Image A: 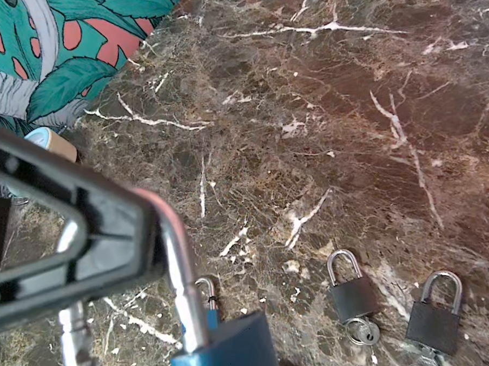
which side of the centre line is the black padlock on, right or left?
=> Right.
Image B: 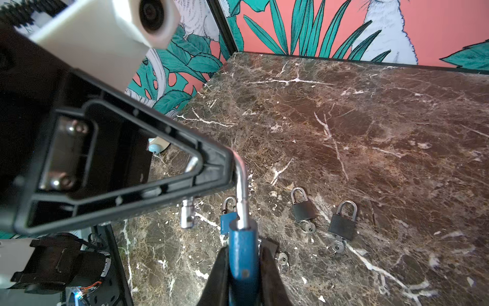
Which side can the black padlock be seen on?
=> Right.
